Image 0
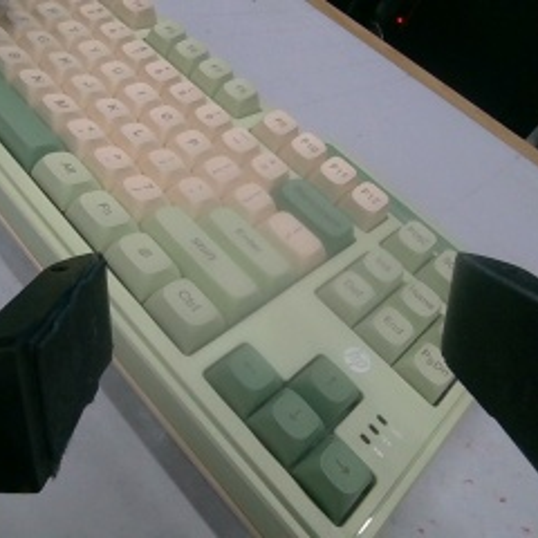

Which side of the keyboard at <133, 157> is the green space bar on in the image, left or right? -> left
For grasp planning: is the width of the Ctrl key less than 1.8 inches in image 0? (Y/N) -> Y
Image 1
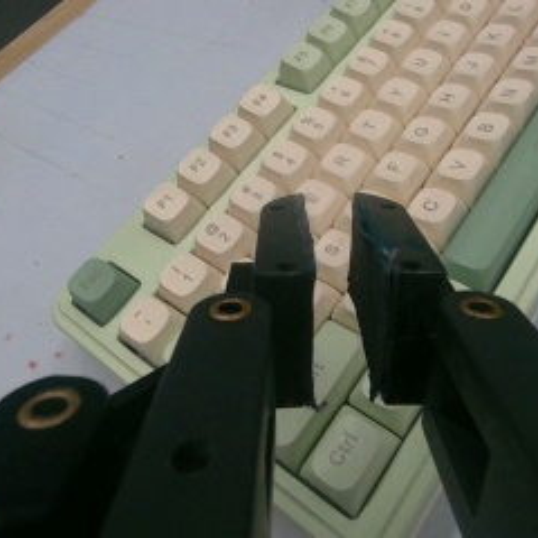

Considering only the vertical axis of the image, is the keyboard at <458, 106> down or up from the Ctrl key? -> up
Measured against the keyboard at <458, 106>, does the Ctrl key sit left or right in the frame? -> left
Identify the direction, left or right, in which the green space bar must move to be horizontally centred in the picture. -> left
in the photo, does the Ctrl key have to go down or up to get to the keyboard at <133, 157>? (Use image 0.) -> up
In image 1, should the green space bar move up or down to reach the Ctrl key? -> down
